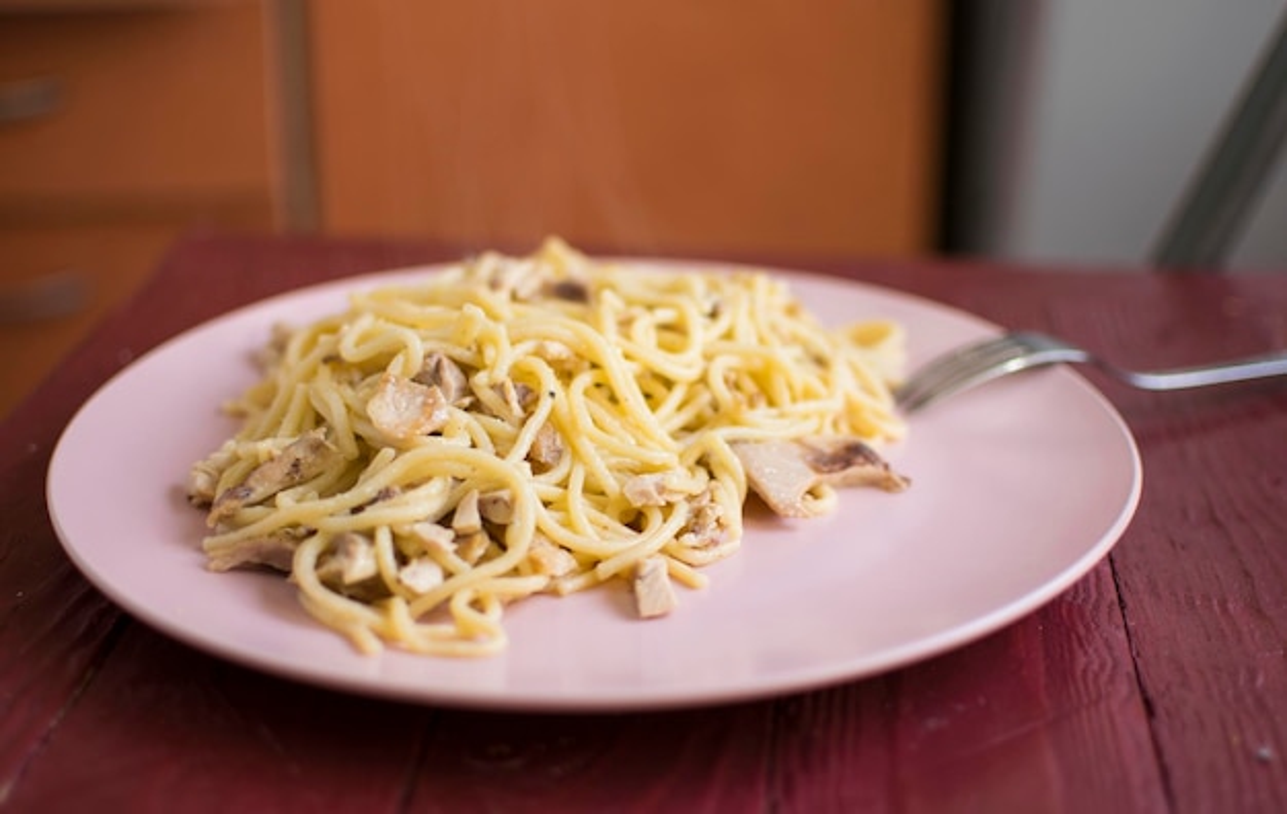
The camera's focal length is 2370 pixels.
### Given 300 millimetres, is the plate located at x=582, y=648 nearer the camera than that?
No.

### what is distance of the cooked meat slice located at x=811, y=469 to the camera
59.6 centimetres.

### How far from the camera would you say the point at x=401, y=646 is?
50.2 centimetres.

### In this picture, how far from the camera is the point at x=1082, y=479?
59.0 centimetres.

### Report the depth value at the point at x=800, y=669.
48.6 centimetres.

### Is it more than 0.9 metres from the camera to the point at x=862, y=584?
No.

